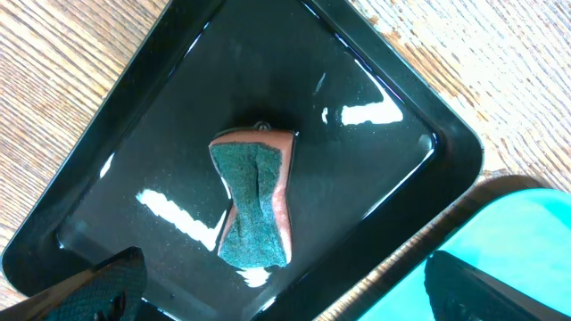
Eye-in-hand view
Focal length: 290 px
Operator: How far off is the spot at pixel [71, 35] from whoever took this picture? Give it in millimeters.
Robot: 183 millimeters
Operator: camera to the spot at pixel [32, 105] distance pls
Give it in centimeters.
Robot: 19.7 centimeters
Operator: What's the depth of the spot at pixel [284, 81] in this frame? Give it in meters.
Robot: 0.188 meters
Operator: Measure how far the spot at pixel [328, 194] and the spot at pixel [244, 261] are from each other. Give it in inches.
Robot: 3.0 inches
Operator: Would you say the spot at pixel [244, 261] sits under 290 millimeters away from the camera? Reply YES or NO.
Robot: YES
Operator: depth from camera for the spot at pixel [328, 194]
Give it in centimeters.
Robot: 21.3 centimeters
